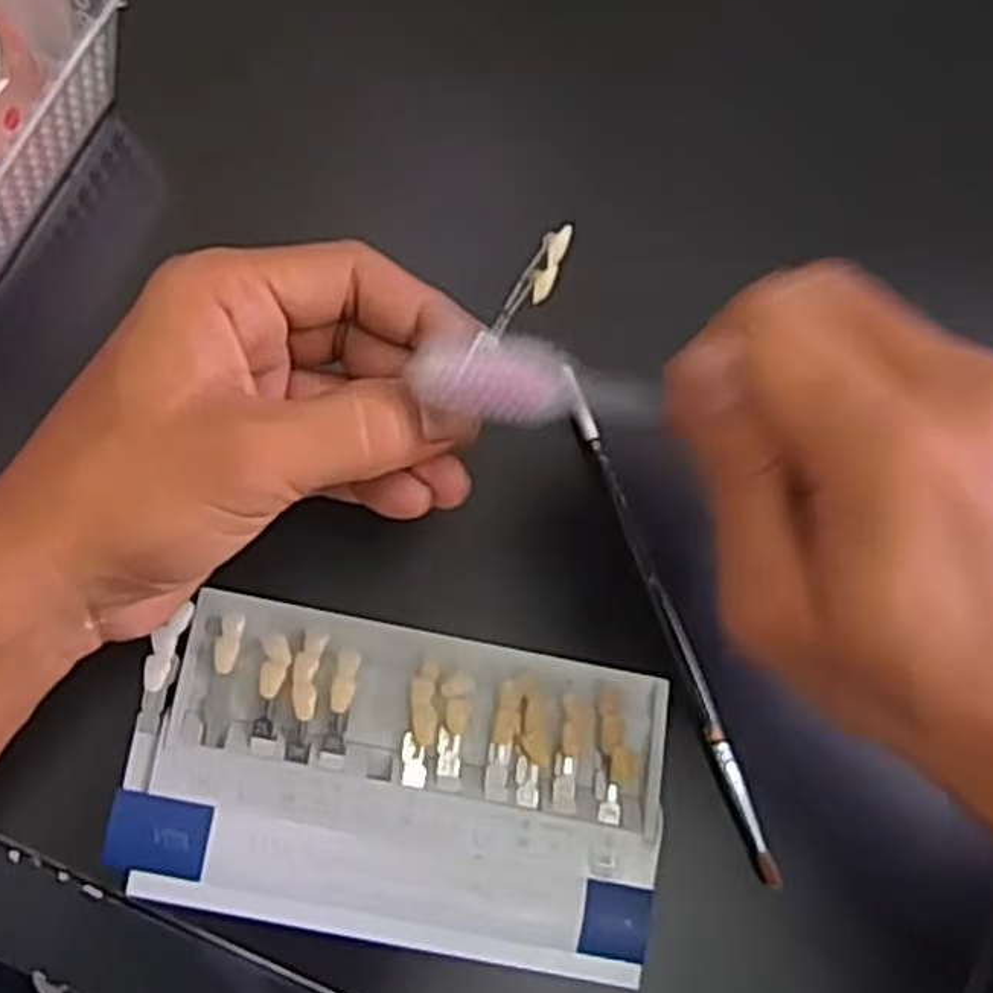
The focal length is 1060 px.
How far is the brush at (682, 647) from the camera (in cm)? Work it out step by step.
Opposite edges: (579, 403), (776, 888)
Actual size parallel to the image plane ≈ 18.1 cm
Size in pixels = √((776 - 579)² + (888 - 403)²) = 523 px
Depth = focal length · actual size / size in pixels = 1060 · 18.1 / 523 = 36.7 cm
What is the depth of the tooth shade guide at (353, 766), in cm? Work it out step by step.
Opposite edges: (132, 734), (662, 841)
Actual size parallel to the image plane ≈ 17.8 cm
Size in pixels = √((662 - 132)² + (841 - 734)²) = 541 px
Depth = focal length · actual size / size in pixels = 1060 · 17.8 / 541 = 34.9 cm
